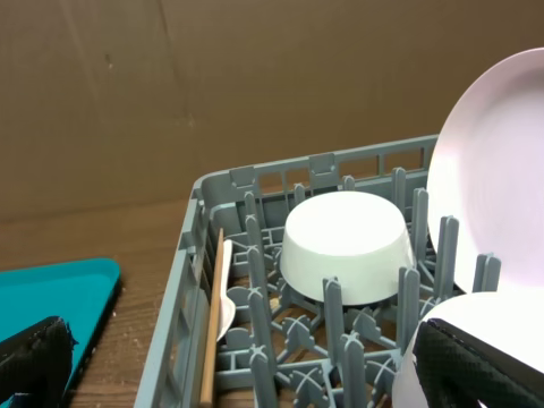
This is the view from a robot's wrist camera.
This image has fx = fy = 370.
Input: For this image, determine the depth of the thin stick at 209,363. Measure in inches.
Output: 10.5 in.
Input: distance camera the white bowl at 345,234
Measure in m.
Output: 0.292 m.
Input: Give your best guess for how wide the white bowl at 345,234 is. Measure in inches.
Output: 4.0 in.
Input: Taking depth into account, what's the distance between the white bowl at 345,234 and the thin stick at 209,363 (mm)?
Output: 142 mm.
